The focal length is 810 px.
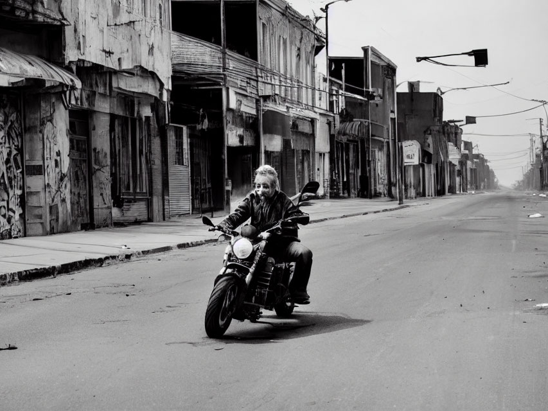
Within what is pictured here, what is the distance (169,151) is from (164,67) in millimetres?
2956

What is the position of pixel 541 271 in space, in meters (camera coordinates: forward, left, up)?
(11.22, -3.68, -0.91)

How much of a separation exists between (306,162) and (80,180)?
77.0 ft

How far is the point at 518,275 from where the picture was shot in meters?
10.9

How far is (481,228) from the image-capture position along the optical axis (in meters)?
20.1

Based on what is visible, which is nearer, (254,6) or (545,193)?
(254,6)

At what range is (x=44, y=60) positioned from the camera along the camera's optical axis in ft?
62.2

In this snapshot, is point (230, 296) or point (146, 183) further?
point (146, 183)

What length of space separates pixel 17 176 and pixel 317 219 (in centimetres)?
1218

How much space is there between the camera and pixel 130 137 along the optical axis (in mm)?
24240

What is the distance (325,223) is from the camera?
87.0ft

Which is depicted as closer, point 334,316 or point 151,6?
point 334,316

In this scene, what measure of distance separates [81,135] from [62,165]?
2.20 m

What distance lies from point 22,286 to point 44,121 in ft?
28.3

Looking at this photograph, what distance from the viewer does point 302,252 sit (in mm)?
7751

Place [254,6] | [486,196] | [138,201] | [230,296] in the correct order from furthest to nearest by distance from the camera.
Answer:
[486,196], [254,6], [138,201], [230,296]

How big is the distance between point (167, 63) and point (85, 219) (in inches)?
258

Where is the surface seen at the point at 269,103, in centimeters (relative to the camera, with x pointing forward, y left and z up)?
(3647, 20, 460)

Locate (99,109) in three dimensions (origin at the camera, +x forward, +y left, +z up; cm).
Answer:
(2192, 473, 260)

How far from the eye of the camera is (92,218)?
71.4 ft

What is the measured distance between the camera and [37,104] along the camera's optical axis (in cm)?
1882

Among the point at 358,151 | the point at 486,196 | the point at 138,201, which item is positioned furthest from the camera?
the point at 486,196

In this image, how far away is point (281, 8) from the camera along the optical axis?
38.2 meters
